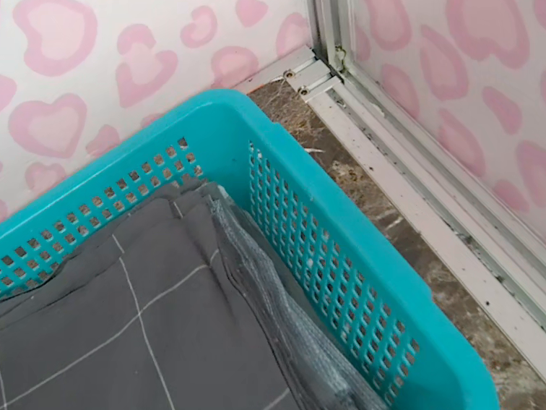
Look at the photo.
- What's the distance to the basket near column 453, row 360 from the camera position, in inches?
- 9.2 inches.
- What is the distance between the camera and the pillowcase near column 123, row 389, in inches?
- 10.8 inches.
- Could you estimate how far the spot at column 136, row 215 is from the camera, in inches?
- 12.7 inches.
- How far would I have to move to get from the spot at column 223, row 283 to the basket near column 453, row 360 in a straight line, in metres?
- 0.124 metres.
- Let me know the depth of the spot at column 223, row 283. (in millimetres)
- 288 millimetres.
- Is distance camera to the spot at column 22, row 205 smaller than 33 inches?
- Yes.
